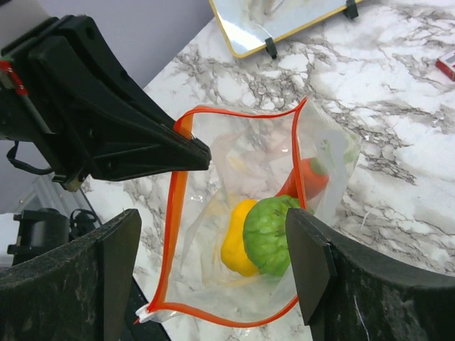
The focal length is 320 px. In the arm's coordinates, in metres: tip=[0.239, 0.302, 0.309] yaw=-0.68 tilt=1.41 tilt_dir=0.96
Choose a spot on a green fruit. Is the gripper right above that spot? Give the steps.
Green fruit: at (265, 242)
Where the gripper would land: (315, 299)
Offset right in the image ≈ -0.013 m
Offset up in the image ≈ 0.028 m
Image right, in the arm's axes = (cos(yaw), sin(yaw)) = (cos(-0.68), sin(-0.68)) = (0.778, -0.629)
Image up, in the arm's axes = (-sin(yaw), cos(yaw)) = (0.629, 0.778)
Move = offset right × image right + offset up × image up = -0.013 × (0.778, -0.629) + 0.028 × (0.629, 0.778) = (0.007, 0.030) m
Target = tip + move = (0.239, 0.302) + (0.007, 0.030) = (0.246, 0.332) m
Length of the move = √(0.007² + 0.030²) = 0.031 m
Lined up (within 0.02 m)? 0.031 ≥ 0.02, so no
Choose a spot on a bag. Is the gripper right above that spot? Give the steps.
Bag: at (284, 155)
Where the gripper would land: (315, 299)
Offset right in the image ≈ -0.015 m
Offset up in the image ≈ 0.210 m
Image right, in the arm's axes = (cos(yaw), sin(yaw)) = (cos(-0.68), sin(-0.68)) = (0.778, -0.629)
Image up, in the arm's axes = (-sin(yaw), cos(yaw)) = (0.629, 0.778)
Move = offset right × image right + offset up × image up = -0.015 × (0.778, -0.629) + 0.210 × (0.629, 0.778) = (0.120, 0.173) m
Target = tip + move = (0.239, 0.302) + (0.120, 0.173) = (0.359, 0.475) m
Length of the move = √(0.120² + 0.173²) = 0.211 m
Lined up (within 0.02 m)? 0.211 ≥ 0.02, so no
